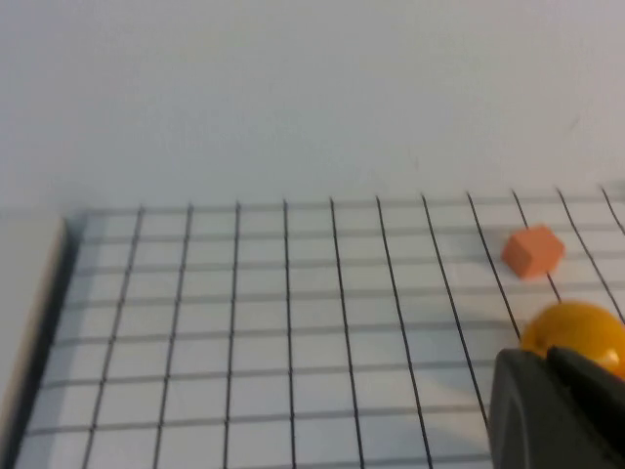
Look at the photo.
Prompt: How far back from the lens is the orange cube at [532, 250]? Measure in centimetres. A rough figure will do.
Response: 56 cm.

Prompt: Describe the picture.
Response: A white surface marked with a grid of dark lines holds a small orange block and a rounded yellow-orange object at the right, with a dark gripper part in the lower right corner and a plain pale area behind.

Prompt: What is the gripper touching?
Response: The dark gripper part at the lower right overlaps a rounded yellow-orange object, but it isn't clear whether they are touching.

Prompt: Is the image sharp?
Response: No, the image is somewhat soft and blurry.

